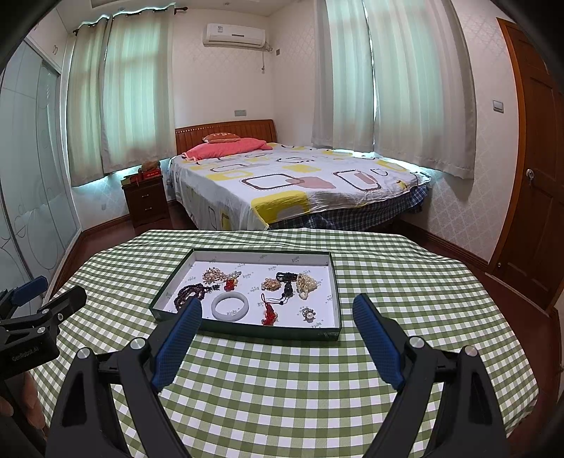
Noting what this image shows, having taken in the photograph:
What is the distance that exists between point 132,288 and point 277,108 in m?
2.941

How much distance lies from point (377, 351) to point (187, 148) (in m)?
2.691

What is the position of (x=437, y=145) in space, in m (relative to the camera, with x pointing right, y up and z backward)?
(1.166, 0.697, -1.112)

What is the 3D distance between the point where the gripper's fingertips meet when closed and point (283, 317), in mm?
247

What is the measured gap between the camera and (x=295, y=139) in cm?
252.6

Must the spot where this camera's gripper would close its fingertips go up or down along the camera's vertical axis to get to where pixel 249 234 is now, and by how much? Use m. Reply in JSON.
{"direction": "up", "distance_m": 0.059}

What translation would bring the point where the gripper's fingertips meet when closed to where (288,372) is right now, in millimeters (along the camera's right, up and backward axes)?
(17, -147, -137)

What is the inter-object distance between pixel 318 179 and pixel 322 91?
151.2cm

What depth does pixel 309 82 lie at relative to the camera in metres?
1.969

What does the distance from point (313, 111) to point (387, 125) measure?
1012mm

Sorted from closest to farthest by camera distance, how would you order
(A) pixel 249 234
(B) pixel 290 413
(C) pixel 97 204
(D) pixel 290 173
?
(B) pixel 290 413 < (A) pixel 249 234 < (D) pixel 290 173 < (C) pixel 97 204

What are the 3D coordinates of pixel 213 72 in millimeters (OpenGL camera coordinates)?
(-790, 2163, -2030)

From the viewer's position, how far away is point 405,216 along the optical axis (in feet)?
5.280

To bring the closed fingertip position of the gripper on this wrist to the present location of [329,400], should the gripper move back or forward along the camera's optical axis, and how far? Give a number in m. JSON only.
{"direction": "forward", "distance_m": 0.092}

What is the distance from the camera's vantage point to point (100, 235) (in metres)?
1.900

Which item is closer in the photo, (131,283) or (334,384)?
(334,384)

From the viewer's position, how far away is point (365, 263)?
1.566 ft

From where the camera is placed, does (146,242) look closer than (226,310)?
No

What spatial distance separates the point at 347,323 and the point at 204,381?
0.814ft

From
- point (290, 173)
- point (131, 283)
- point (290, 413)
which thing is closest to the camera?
point (290, 413)

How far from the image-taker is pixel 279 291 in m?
0.417

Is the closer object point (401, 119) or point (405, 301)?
point (405, 301)

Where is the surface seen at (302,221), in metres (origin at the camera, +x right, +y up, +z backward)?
(0.096, 0.077, -0.782)

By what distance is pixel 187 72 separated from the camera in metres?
1.857

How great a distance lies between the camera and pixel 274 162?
139.0cm

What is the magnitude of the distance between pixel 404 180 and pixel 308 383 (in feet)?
4.463

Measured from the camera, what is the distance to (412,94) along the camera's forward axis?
108.0 cm
